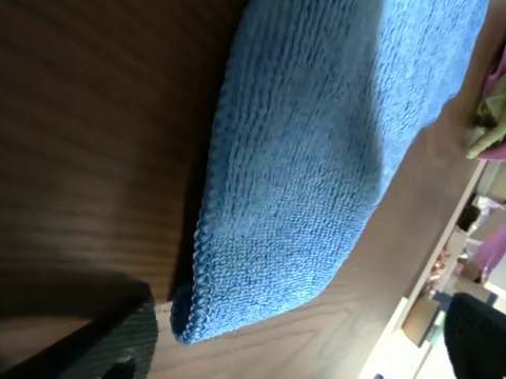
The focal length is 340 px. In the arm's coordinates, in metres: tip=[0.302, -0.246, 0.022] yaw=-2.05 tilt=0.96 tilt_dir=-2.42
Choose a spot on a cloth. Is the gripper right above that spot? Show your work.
Cloth: at (346, 70)
Going straight down, the gripper lands at: (249, 281)
Offset right in the image ≈ 0.047 m
Offset up in the image ≈ 0.048 m
Image right, in the arm's axes = (cos(yaw), sin(yaw)) = (cos(-2.05), sin(-2.05)) = (-0.461, -0.887)
Image up, in the arm's axes = (-sin(yaw), cos(yaw)) = (0.887, -0.461)
Move = offset right × image right + offset up × image up = 0.047 × (-0.461, -0.887) + 0.048 × (0.887, -0.461) = (0.021, -0.064) m
Target = tip + move = (0.302, -0.246) + (0.021, -0.064) = (0.323, -0.310) m
Distance to move = √(0.021² + (-0.064)²) = 0.067 m
Lined up (within 0.02 m)? 0.067 ≥ 0.02, so no
